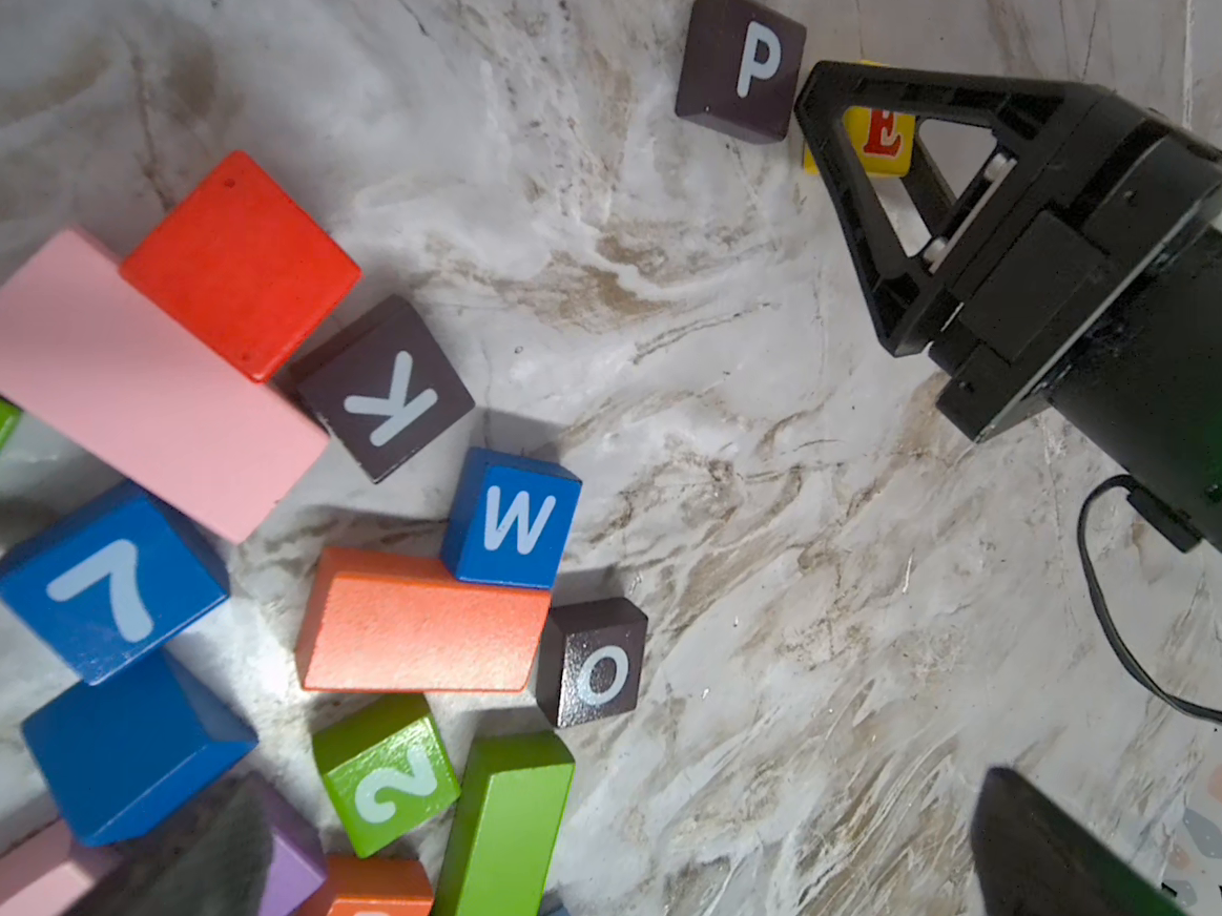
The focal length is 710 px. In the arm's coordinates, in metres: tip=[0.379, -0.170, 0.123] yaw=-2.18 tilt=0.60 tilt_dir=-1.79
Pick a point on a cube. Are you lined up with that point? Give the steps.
Cube: at (384, 763)
Going straight down, the gripper lands at: (397, 523)
Offset right in the picture ~ -0.011 m
Offset up in the picture ~ -0.054 m
Picture right, in the arm's axes = (cos(yaw), sin(yaw)) = (cos(-2.18), sin(-2.18)) = (-0.572, -0.820)
Picture up, in the arm's axes = (-sin(yaw), cos(yaw)) = (0.820, -0.572)
Move = offset right * picture right + offset up * picture up = -0.011 * (-0.572, -0.820) + (-0.054) * (0.820, -0.572) = (-0.038, 0.040) m
Target = tip + move = (0.379, -0.170) + (-0.038, 0.040) = (0.341, -0.130) m
Length of the move = sqrt((-0.038)**2 + 0.040**2) = 0.055 m
Lined up (within 0.02 m)? 0.055 >= 0.02, so no
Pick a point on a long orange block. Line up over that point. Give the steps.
Long orange block: at (397, 627)
Going straight down, the gripper lands at: (397, 523)
Offset right in the picture ~ -0.005 m
Offset up in the picture ~ -0.019 m
Picture right, in the arm's axes = (cos(yaw), sin(yaw)) = (cos(-2.18), sin(-2.18)) = (-0.572, -0.820)
Picture up, in the arm's axes = (-sin(yaw), cos(yaw)) = (0.820, -0.572)
Move = offset right * picture right + offset up * picture up = -0.005 * (-0.572, -0.820) + (-0.019) * (0.820, -0.572) = (-0.013, 0.015) m
Target = tip + move = (0.379, -0.170) + (-0.013, 0.015) = (0.366, -0.155) m
Length of the move = sqrt((-0.013)**2 + 0.015**2) = 0.01985 m
Already lined up (within 0.02 m)? 0.01985 < 0.02, so yes
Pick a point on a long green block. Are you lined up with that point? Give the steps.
Long green block: at (523, 767)
Going straight down, the gripper lands at: (397, 523)
Offset right in the picture ~ 0.027 m
Offset up in the picture ~ -0.072 m
Picture right, in the arm's axes = (cos(yaw), sin(yaw)) = (cos(-2.18), sin(-2.18)) = (-0.572, -0.820)
Picture up, in the arm's axes = (-sin(yaw), cos(yaw)) = (0.820, -0.572)
Move = offset right * picture right + offset up * picture up = 0.027 * (-0.572, -0.820) + (-0.072) * (0.820, -0.572) = (-0.074, 0.019) m
Target = tip + move = (0.379, -0.170) + (-0.074, 0.019) = (0.305, -0.151) m
Length of the move = sqrt((-0.074)**2 + 0.019**2) = 0.076 m
Lined up (within 0.02 m)? 0.076 >= 0.02, so no
